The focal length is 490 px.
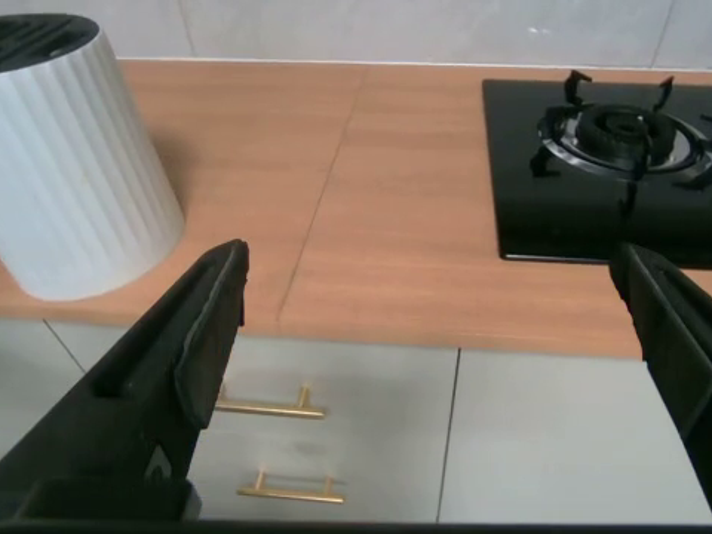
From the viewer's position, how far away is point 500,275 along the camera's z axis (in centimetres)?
45.0

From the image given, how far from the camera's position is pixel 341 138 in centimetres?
62.8

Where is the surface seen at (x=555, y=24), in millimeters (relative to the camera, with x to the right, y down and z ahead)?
(339, -413, 793)

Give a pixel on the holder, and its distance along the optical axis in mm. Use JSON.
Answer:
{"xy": [52, 149], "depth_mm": 380}

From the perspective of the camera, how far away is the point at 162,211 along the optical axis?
1.586 ft

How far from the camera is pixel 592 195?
0.52 metres

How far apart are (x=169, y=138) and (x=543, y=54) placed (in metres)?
0.63

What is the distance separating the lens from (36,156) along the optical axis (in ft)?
1.24

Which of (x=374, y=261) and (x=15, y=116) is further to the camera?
(x=374, y=261)

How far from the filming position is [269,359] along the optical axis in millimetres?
462

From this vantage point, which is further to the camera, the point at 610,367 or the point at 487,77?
the point at 487,77

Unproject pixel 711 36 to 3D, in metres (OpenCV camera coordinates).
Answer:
(0.603, -0.393, 0.769)

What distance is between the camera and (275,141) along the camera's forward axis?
630 mm

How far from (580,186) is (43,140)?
51.0 centimetres

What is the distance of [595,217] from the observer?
49.6cm

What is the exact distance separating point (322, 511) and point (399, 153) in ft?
1.76

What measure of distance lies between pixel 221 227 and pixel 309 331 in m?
0.16
